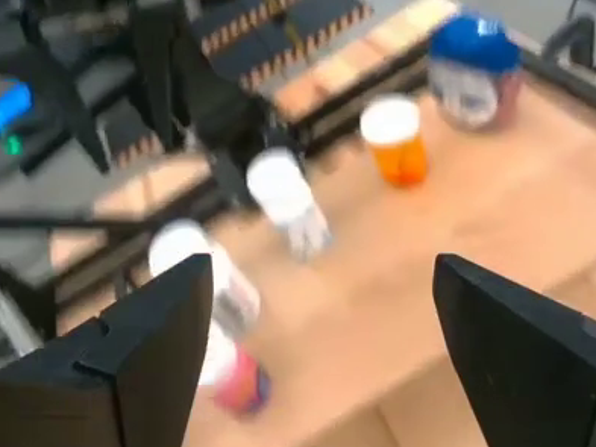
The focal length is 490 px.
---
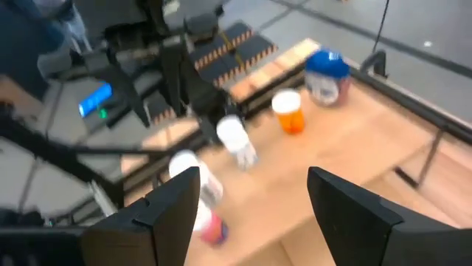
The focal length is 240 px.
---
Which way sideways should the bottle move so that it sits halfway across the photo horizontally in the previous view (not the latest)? left
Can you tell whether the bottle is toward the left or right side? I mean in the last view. right
